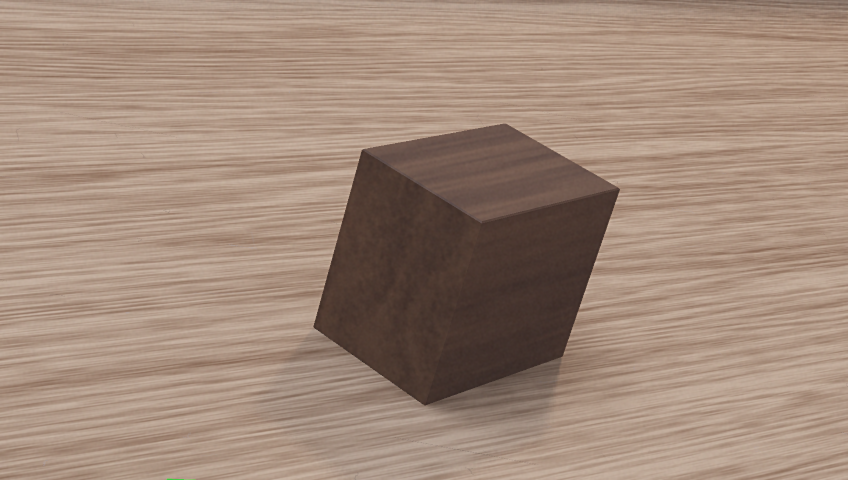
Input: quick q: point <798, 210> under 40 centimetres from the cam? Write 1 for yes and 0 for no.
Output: 0
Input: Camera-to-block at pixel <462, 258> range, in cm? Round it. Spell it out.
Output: fifty-seven centimetres
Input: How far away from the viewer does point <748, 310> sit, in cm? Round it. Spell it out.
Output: seventy-three centimetres
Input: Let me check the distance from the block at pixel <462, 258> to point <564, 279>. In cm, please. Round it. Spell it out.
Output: six centimetres
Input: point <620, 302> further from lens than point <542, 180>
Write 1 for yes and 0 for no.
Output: 1
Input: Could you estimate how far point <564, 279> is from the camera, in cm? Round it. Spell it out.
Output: sixty-two centimetres
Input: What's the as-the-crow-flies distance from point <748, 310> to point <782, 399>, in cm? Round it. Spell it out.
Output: seven centimetres
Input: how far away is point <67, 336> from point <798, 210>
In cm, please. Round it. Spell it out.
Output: forty-one centimetres
